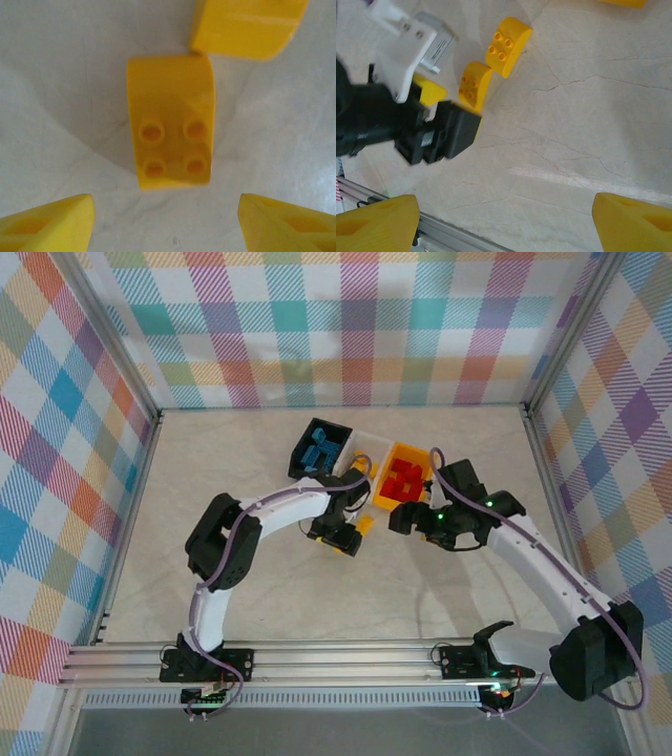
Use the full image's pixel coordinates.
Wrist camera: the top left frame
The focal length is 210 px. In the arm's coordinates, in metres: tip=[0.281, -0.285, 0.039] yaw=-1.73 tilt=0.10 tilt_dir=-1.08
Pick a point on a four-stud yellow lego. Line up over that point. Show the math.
Four-stud yellow lego: at (170, 128)
Where the gripper would land: (163, 177)
Gap right in the image ≈ 0.001 m
Gap up in the image ≈ 0.038 m
Image right, in the arm's axes = (cos(yaw), sin(yaw)) = (cos(-1.73), sin(-1.73)) = (-0.159, -0.987)
Image up, in the arm's axes = (-sin(yaw), cos(yaw)) = (0.987, -0.159)
Move = gap right · image right + gap up · image up = 0.001 · (-0.159, -0.987) + 0.038 · (0.987, -0.159) = (0.037, -0.007) m
New position = tip + move = (0.281, -0.285) + (0.037, -0.007) = (0.318, -0.292) m
Length of the move = √(0.037² + (-0.007)²) = 0.038 m
Lined up before moving (within 0.02 m)? 0.038 ≥ 0.02, so no
